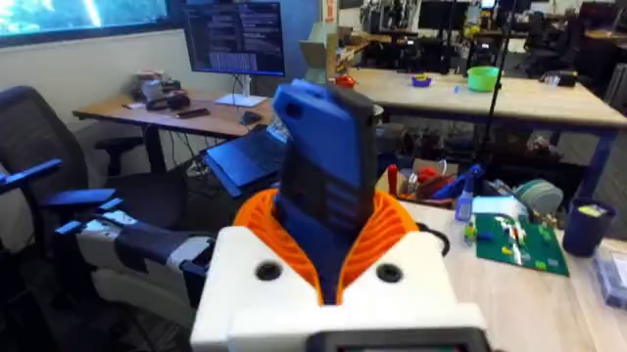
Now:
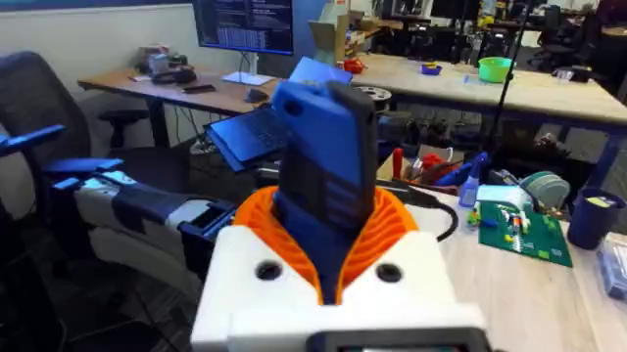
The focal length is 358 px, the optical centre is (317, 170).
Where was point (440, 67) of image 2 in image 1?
[429, 79]
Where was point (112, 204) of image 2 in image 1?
[114, 246]
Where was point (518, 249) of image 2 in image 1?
[515, 261]
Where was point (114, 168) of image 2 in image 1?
[114, 208]
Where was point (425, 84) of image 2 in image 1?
[416, 96]
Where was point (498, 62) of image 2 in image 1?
[486, 70]
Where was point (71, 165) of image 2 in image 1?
[69, 198]
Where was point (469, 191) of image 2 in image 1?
[464, 205]
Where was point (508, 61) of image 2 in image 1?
[496, 70]
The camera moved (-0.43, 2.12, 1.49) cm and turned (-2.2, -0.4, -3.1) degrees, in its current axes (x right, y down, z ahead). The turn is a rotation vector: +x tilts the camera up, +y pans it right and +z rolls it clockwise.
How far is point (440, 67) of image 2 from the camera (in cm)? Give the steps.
Same point in image 1: (429, 79)
Lens distortion: small
Corrected for the turn = (429, 79) rotated by (2.2, 0.4, 3.1) degrees = (438, 70)
Parallax in y = 70 - 67 = 3 px, too small to triangulate
Depth ≈ 280.6 cm
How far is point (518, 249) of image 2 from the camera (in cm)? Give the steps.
Same point in image 1: (515, 261)
Lens distortion: small
Corrected for the turn = (515, 261) rotated by (2.2, 0.4, 3.1) degrees = (512, 257)
Parallax in y = 257 - 249 = 8 px, too small to triangulate
Depth ≈ 71.4 cm
